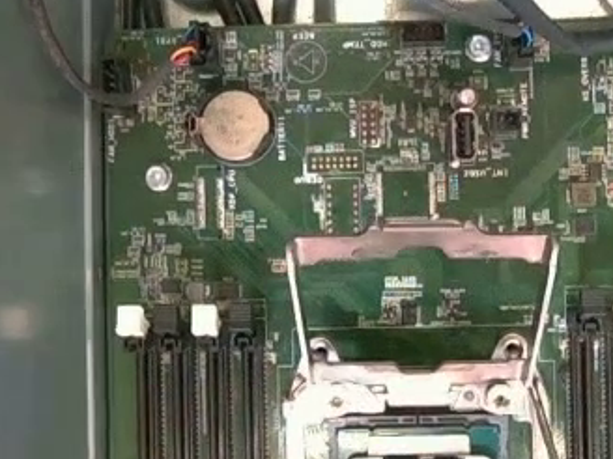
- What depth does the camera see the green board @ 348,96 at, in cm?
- 21.6 centimetres or so.
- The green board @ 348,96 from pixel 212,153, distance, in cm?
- 4.3 centimetres
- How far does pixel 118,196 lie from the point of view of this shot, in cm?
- Close to 22.4 centimetres.
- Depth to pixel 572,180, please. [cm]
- Around 20.8 centimetres.
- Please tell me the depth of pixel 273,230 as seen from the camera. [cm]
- I'd estimate 21.9 centimetres.
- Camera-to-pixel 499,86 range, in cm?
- Pixel 499,86 sits about 21.0 centimetres away.
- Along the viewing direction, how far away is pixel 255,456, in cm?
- Roughly 21.9 centimetres.
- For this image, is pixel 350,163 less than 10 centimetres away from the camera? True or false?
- false
